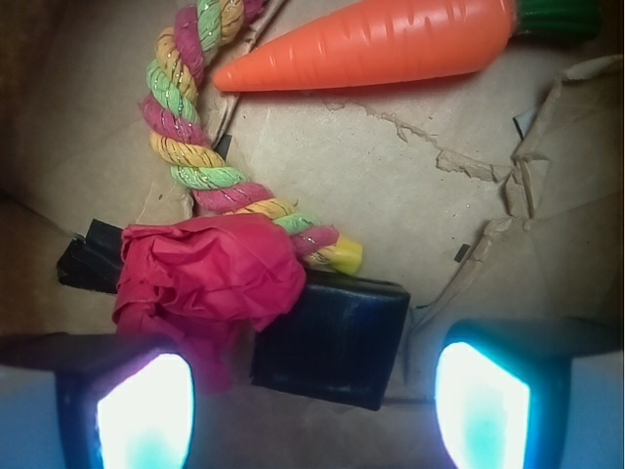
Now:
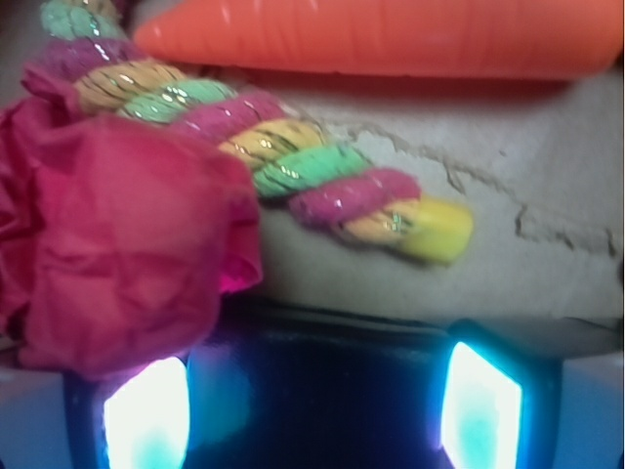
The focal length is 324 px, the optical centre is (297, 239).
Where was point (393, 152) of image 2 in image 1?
[365, 116]
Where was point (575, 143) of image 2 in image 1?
[477, 112]
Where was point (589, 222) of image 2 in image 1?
[482, 160]
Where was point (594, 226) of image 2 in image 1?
[485, 163]
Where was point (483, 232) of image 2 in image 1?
[416, 165]
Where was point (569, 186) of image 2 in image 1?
[471, 138]
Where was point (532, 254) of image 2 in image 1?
[444, 178]
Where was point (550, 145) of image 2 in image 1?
[460, 113]
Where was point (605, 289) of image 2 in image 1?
[491, 201]
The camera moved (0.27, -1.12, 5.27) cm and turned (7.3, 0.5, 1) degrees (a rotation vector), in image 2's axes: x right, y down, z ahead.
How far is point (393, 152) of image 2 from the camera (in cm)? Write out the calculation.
In image 1: (365, 116)
Lens distortion: small
With the camera's turn undone = (365, 116) rotated by (-7.3, -0.5, -1) degrees = (358, 160)
Disparity in x = 358 - 393 = -35 px
Pixels from centre = 358 - 297 = 61 px
Depth = (focal length * move right - pixels from centre * move ahead) / disparity = (324 * 0.27 - 61 * 5.27) / (-35) = (87.48 - 321.47) / (-35) = -233.99 / (-35) = 6.7 cm
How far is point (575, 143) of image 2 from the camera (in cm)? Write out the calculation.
In image 1: (477, 112)
Lens distortion: too large to triangulate
Depth ≈ 6.4 cm
